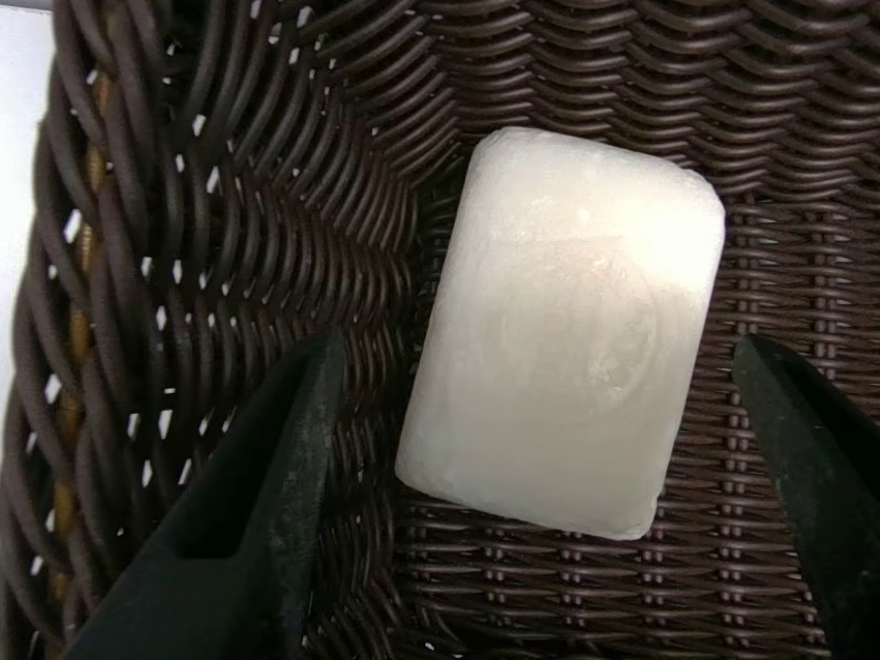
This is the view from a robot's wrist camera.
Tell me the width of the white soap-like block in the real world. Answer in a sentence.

The true width of the white soap-like block is 0.060 m.

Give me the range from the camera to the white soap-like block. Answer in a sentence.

The white soap-like block lies at roughly 0.147 m from the camera.

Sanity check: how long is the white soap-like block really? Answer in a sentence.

The longest side of the white soap-like block is approximately 0.087 m.

